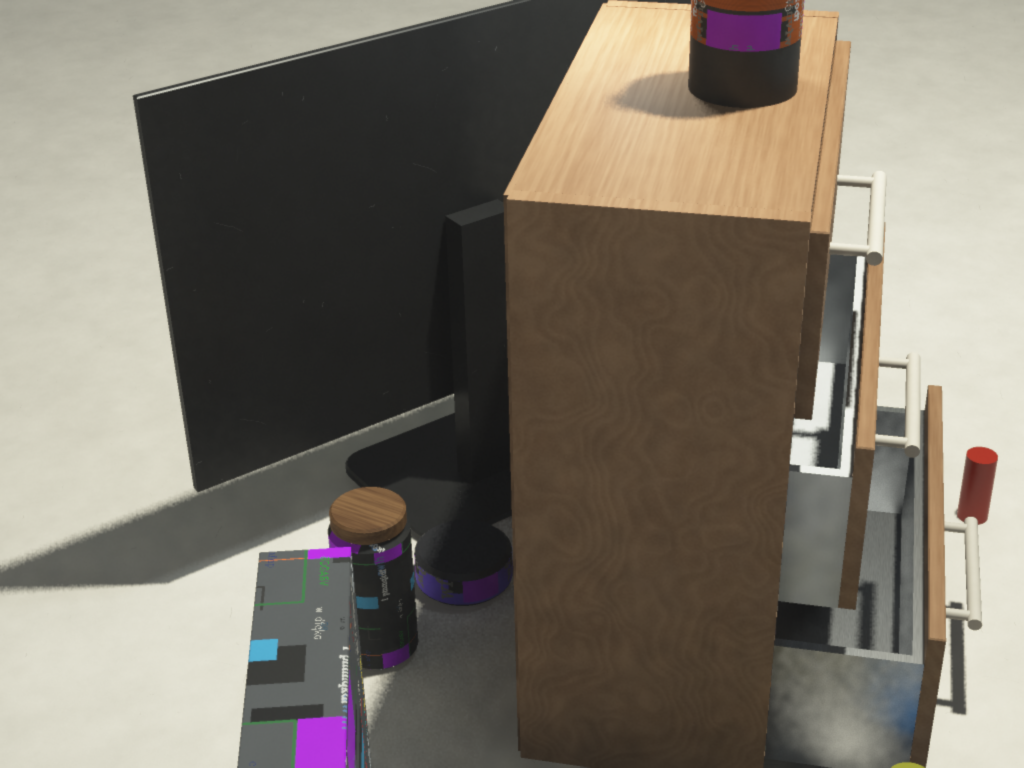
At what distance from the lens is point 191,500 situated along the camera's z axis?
1.508 meters

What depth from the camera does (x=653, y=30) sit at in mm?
1218

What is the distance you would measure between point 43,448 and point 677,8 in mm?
772

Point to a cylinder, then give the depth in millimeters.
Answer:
[977, 484], 1426 millimeters

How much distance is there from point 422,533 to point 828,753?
434 millimetres

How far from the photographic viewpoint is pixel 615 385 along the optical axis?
3.348 ft

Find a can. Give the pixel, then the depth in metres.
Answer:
(463, 562), 1.363 metres

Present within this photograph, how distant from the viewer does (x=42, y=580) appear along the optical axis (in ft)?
4.625

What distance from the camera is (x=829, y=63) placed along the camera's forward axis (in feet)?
3.776

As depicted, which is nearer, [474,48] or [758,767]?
[758,767]

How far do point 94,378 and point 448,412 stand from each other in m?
0.389

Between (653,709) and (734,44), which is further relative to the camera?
(653,709)

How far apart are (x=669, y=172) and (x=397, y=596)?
17.50 inches

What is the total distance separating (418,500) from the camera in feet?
4.865

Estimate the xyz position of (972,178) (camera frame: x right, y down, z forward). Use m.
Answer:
(0.601, -0.268, 2.080)

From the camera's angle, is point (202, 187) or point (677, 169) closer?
point (677, 169)

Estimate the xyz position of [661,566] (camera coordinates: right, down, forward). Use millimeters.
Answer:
(102, 125, 1089)

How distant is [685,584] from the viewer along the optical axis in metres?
1.093

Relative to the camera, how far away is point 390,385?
4.683ft
